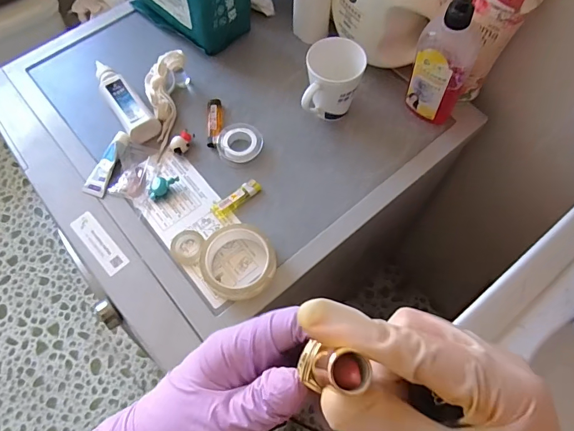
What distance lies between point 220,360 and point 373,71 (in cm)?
60.9

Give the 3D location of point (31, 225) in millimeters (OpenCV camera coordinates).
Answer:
(-907, 37, 1493)

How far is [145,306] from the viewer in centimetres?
54.3

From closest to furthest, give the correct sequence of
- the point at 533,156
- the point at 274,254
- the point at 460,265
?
1. the point at 274,254
2. the point at 533,156
3. the point at 460,265

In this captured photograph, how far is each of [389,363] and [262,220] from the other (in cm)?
45.1

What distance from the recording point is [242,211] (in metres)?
0.598

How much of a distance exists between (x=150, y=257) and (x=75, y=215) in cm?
13.0

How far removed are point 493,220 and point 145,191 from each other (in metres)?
0.671

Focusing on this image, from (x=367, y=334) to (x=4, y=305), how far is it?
5.240 ft

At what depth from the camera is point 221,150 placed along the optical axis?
0.633 m

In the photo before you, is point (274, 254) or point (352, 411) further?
point (274, 254)

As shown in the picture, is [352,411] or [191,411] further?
[191,411]

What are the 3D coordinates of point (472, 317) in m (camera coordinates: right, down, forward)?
(0.216, 0.119, 0.489)

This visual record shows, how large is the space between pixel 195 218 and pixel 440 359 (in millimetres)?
484

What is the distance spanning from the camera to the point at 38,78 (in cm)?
70.3

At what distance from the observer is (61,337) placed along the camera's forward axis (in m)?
1.351

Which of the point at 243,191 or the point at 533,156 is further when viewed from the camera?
the point at 533,156

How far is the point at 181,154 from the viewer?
0.639 m

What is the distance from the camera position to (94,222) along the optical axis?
1.945 feet

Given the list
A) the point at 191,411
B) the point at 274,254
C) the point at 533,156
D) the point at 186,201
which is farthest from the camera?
the point at 533,156

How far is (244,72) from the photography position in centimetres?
71.4

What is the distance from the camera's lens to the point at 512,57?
0.622m

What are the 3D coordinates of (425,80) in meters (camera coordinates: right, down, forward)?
(0.193, -0.188, 0.584)
